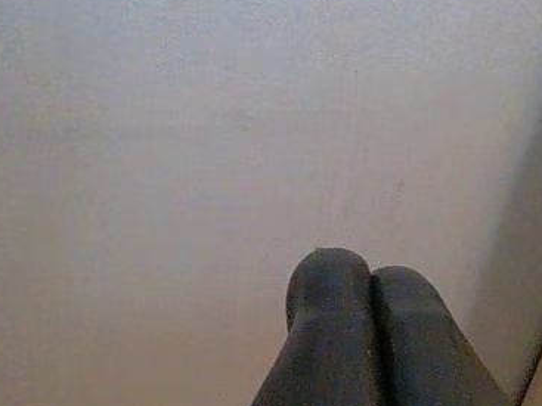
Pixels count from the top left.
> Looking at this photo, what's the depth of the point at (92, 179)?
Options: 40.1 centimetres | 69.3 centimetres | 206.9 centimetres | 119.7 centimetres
40.1 centimetres
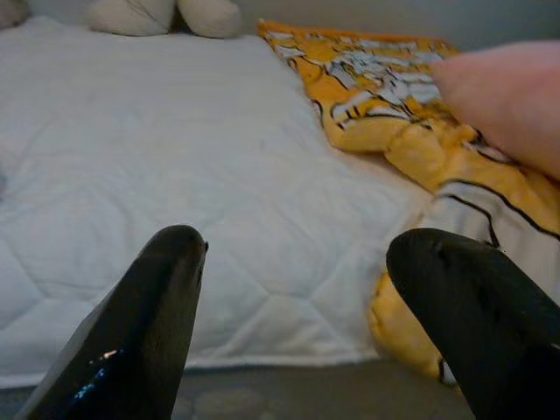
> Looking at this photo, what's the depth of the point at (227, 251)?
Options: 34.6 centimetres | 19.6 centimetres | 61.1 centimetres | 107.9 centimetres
34.6 centimetres
